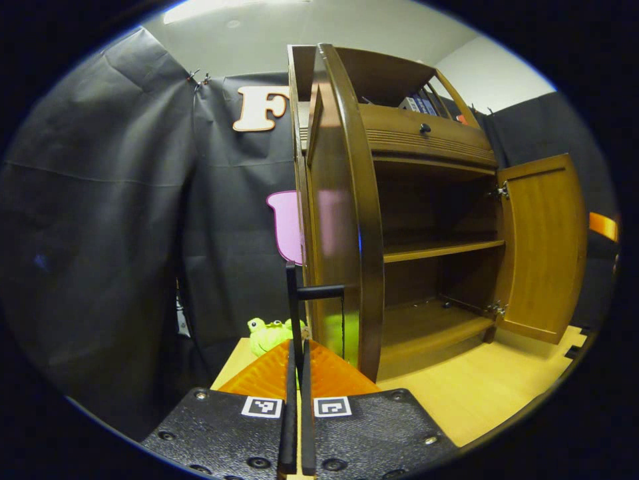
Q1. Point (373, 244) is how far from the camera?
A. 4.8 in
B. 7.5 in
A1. A. 4.8 in

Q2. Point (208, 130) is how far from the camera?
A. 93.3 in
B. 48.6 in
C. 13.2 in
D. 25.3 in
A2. D. 25.3 in

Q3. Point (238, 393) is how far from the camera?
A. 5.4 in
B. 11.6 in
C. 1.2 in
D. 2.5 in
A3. D. 2.5 in

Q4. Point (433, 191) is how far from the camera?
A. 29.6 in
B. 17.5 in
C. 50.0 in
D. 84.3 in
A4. A. 29.6 in

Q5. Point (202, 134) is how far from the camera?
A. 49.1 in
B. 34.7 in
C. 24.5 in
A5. C. 24.5 in

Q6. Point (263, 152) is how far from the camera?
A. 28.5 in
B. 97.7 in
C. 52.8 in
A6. A. 28.5 in

